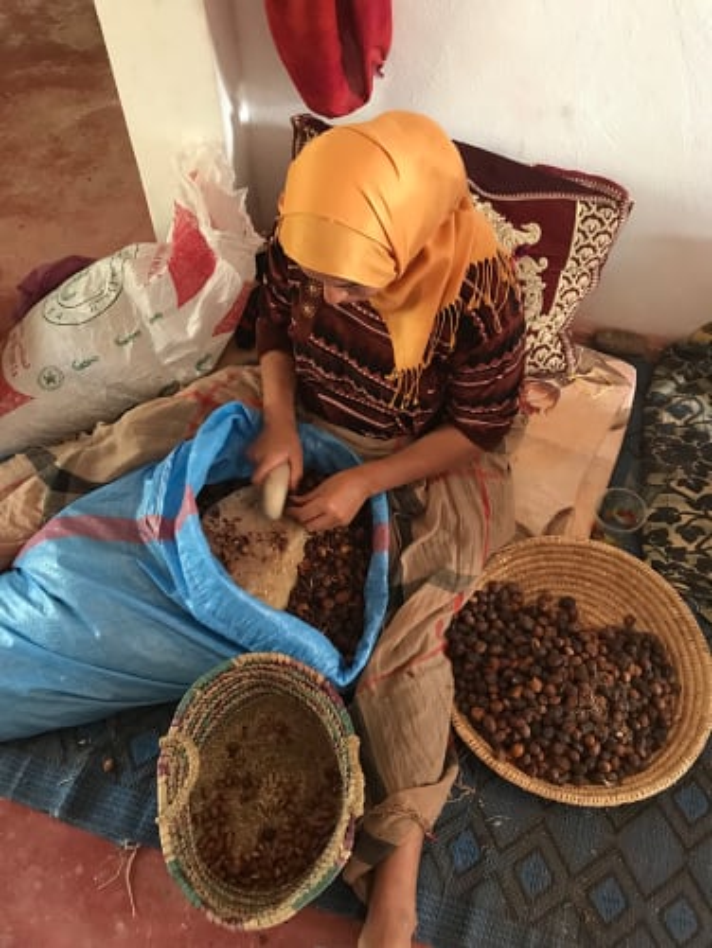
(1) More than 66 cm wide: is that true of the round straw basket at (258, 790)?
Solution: no
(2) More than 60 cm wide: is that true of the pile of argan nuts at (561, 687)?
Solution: no
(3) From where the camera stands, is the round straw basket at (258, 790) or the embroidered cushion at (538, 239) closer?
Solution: It looks like the round straw basket is nearer.
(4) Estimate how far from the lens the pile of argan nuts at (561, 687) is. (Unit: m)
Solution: Roughly 1.757 m from the viewpoint.
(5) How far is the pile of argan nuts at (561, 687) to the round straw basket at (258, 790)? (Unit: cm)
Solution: The distance is about 47.9 cm.
